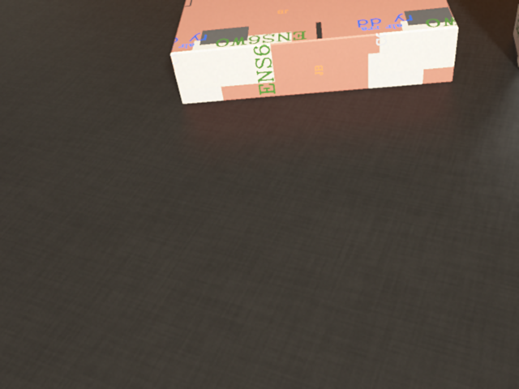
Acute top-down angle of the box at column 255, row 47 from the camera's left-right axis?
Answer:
About 2 deg.
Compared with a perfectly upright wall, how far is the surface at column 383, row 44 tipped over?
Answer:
About 0 deg.
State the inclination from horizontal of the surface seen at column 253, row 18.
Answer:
About 0 deg.
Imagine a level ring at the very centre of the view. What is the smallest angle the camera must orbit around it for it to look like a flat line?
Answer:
About 43 deg.
